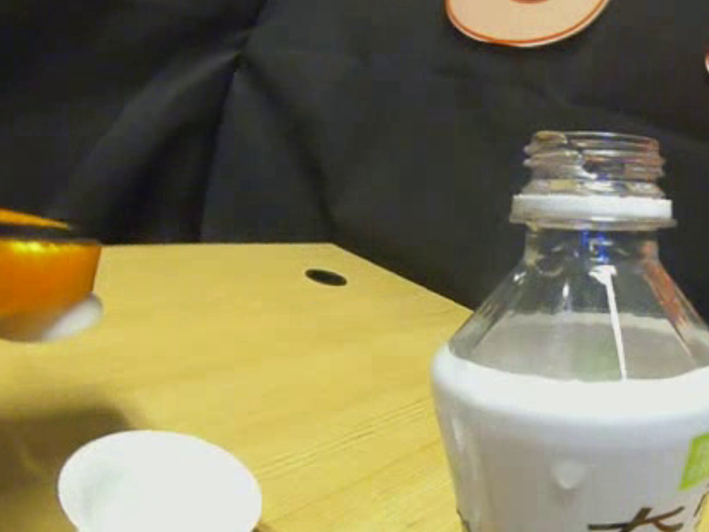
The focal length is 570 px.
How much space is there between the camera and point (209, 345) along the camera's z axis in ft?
1.527

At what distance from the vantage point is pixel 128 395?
0.366 metres

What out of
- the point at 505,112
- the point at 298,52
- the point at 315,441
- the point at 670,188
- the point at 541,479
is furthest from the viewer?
the point at 298,52

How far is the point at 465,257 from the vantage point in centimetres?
66.3

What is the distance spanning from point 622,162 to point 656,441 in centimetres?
4.8

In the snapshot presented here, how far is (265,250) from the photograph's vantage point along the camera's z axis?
792 millimetres

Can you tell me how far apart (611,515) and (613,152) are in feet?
0.207

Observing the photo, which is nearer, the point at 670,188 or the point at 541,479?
the point at 541,479

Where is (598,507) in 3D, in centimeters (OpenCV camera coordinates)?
(3.2, 3.9, 6.5)

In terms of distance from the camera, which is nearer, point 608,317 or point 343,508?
point 608,317

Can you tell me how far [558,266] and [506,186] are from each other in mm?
558

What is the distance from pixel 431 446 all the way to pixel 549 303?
1.006 feet

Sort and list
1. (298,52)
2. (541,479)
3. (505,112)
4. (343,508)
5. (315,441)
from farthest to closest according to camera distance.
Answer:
(298,52), (505,112), (315,441), (343,508), (541,479)

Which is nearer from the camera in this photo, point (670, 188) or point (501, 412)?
point (501, 412)

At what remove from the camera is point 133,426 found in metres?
0.333

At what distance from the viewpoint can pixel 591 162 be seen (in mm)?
78

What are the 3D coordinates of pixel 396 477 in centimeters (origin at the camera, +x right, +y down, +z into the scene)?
(1.9, 14.6, 31.8)

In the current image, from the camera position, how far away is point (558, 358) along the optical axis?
0.235 feet

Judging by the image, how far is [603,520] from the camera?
65 millimetres

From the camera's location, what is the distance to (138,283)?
0.579 metres

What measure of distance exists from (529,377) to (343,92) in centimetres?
78.2

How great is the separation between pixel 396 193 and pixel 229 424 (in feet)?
1.519

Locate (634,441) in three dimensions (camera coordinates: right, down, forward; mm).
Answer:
(36, 26, 62)
